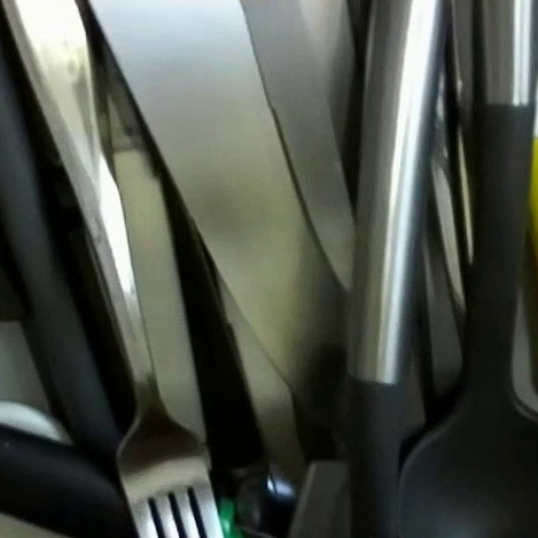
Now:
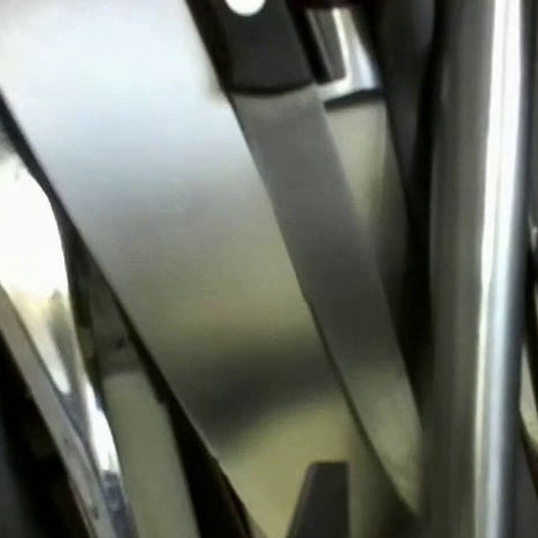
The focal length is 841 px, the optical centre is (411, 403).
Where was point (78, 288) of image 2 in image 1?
[99, 81]
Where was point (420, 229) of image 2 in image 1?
[364, 63]
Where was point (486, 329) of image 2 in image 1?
[401, 141]
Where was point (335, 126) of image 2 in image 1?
out of view
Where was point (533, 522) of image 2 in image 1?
[446, 320]
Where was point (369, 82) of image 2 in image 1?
out of view
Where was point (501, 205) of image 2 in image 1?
[419, 44]
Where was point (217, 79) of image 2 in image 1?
out of view
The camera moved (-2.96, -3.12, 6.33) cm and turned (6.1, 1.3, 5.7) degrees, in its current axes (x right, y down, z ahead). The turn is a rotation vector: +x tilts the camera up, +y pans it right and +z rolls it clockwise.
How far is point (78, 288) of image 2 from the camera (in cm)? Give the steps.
In image 1: (99, 81)
Lens distortion: small
Without the rotation = (99, 81) rotated by (-6.1, -1.3, -5.7) degrees = (62, 210)
Parallax in y = 210 - 288 = -78 px
Pixels from centre = 210 - 403 = -193 px
Depth = (focal length × move down - pixels from centre × move ahead) / parallax = (841 × (-3.12) - (-193) × 6.33) / (-78) = (-2623.92 - (-1221.69)) / (-78) = -1402.23 / (-78) = 18.0 cm
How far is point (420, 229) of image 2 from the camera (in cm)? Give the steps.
In image 1: (364, 63)
Lens distortion: small
Without the rotation = (364, 63) rotated by (-6.1, -1.3, -5.7) degrees = (319, 170)
Parallax in x = 319 - 420 = -101 px
Pixels from centre = 319 - 411 = -92 px
Depth = (focal length × move right - pixels from centre × move ahead) / parallax = (841 × (-2.96) - (-92) × 6.33) / (-101) = (-2489.36 - (-582.36)) / (-101) = -1907 / (-101) = 18.9 cm
